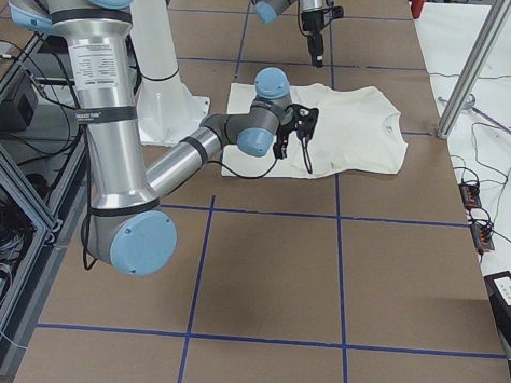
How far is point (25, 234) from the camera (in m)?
2.035
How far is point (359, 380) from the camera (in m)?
0.959
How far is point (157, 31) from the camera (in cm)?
115.3
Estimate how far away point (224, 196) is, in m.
1.284
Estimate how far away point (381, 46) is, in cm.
179.0
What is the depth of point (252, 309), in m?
1.062
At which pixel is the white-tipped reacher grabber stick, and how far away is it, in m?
(471, 101), 1.696 m
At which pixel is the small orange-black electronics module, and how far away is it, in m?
(470, 194), 1.378 m
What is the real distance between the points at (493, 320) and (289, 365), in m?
0.555
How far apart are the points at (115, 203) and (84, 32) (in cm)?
25.6
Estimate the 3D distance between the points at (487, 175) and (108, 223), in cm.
137.8
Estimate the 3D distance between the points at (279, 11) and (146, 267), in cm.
106.9
